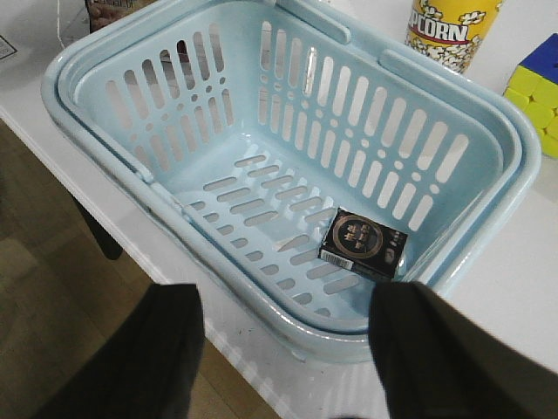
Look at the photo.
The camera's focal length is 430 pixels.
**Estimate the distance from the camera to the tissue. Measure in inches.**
16.1 in

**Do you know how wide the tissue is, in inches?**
2.9 in

